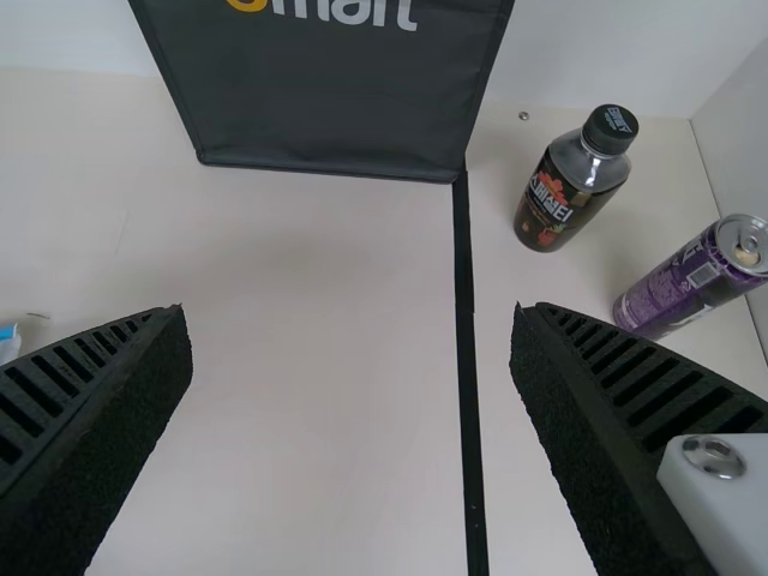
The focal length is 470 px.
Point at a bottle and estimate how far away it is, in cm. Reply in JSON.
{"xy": [585, 165], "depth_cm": 40.1}
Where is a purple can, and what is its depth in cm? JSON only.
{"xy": [721, 264], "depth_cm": 35.0}
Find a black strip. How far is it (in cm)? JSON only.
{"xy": [462, 240], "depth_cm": 51.1}
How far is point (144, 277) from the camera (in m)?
0.465
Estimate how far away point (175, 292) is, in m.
0.461
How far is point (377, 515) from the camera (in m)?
0.390
